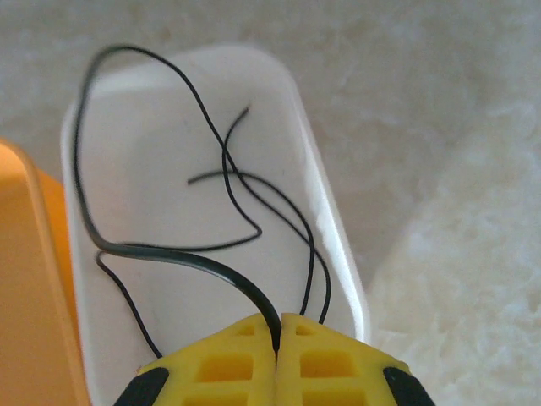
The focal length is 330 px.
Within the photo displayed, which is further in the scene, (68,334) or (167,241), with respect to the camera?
(167,241)

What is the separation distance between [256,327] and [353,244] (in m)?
0.192

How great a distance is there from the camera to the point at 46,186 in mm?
232

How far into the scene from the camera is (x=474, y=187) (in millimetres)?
268

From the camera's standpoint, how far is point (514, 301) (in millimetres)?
244

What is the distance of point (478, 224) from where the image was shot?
26.0 centimetres

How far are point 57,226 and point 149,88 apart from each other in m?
0.118

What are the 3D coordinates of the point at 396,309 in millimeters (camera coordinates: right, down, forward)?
(93, 77, 247)

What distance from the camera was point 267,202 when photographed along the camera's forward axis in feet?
0.883

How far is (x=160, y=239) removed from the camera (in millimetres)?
265

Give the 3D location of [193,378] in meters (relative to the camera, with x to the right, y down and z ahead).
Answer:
(-0.014, 0.032, 0.061)

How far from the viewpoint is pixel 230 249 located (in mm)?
261

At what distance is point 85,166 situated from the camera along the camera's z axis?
229mm

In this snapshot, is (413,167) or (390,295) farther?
(413,167)

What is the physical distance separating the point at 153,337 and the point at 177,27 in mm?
283

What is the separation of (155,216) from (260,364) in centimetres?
22.5

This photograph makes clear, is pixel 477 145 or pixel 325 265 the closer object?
pixel 325 265
